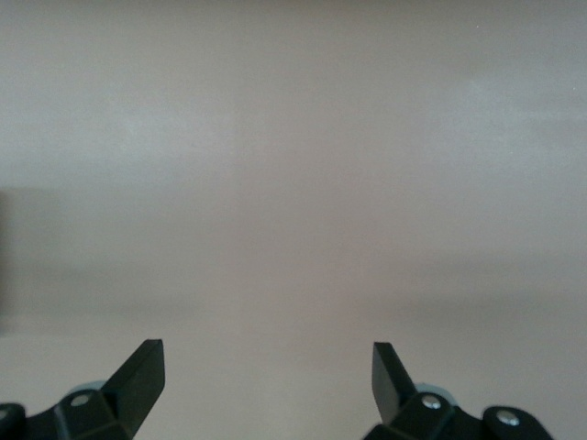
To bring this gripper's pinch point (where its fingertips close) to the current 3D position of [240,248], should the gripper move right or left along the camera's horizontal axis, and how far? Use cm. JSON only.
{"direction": "left", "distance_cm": 7.8}

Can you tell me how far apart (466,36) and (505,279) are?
381 mm

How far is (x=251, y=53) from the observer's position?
21.35 inches

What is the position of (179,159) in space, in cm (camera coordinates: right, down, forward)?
(-18.6, -10.0, 56.5)

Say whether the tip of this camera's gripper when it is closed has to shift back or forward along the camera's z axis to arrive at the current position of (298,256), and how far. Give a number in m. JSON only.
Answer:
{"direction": "forward", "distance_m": 0.410}

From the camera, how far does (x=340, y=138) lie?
21.68 inches

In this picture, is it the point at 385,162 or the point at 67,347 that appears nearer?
the point at 385,162

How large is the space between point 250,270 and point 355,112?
301mm

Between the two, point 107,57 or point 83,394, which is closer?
point 83,394

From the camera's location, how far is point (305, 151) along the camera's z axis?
21.86 inches

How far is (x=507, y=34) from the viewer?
524mm

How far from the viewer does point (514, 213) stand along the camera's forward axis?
0.552 metres

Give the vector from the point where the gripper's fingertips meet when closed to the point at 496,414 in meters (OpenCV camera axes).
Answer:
(0.067, -0.006, -0.066)

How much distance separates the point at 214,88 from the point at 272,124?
107 millimetres

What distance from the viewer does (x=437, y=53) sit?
531 millimetres

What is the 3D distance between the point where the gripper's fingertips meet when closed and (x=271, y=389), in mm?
493

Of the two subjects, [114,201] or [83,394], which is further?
[114,201]

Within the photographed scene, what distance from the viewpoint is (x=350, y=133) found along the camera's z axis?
0.549 meters

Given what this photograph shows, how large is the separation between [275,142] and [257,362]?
14.39 inches

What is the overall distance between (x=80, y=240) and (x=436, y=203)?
58.3 cm

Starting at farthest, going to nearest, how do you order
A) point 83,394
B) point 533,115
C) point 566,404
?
point 566,404
point 533,115
point 83,394

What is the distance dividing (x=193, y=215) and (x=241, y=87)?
0.710ft

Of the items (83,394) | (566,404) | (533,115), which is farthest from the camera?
(566,404)

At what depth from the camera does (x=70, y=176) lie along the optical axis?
1.888 ft

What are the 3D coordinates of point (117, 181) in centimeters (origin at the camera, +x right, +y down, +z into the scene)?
(-28.9, -6.6, 57.3)

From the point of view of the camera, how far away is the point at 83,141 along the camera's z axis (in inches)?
22.37

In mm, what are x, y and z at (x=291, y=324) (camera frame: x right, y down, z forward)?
(-8, 170, 587)
